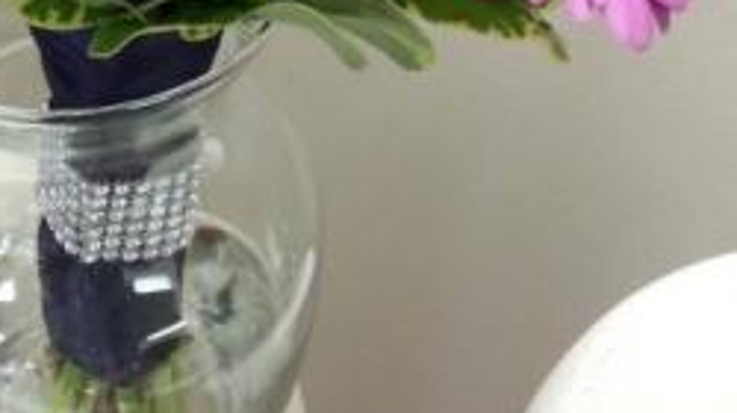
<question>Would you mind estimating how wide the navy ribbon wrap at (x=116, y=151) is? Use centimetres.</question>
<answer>Around 3.7 cm</answer>
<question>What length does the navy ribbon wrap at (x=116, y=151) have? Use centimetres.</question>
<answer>Around 8.9 cm</answer>
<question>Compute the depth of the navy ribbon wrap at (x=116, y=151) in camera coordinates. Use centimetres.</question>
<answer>Around 67.0 cm</answer>
